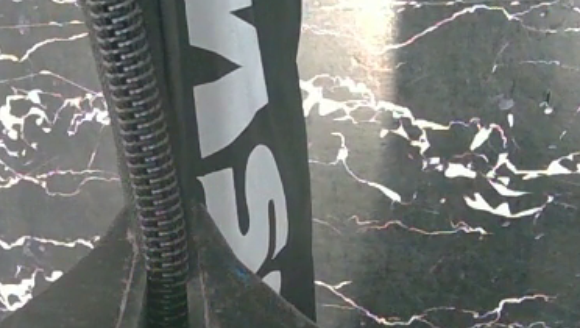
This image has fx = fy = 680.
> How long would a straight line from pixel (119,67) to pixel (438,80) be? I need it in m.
0.284
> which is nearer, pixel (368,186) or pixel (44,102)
pixel (368,186)
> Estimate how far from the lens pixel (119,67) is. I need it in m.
0.098
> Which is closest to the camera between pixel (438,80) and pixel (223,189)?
pixel (223,189)
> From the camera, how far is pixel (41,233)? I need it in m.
0.459
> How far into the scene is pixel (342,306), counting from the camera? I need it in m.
0.399
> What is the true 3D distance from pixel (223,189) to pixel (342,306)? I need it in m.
0.264
